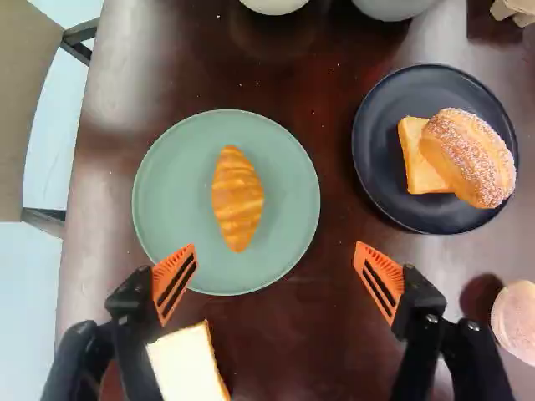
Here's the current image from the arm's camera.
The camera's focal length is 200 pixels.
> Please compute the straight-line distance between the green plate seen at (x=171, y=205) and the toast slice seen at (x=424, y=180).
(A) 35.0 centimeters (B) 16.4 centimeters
A
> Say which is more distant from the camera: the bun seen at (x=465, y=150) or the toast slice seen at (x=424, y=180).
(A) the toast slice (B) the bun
A
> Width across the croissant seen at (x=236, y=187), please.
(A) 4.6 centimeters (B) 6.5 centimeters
B
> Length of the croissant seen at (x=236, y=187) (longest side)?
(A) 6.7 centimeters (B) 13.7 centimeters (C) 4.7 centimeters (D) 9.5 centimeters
B
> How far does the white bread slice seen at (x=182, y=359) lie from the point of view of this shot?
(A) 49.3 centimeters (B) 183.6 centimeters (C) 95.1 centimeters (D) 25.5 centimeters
D
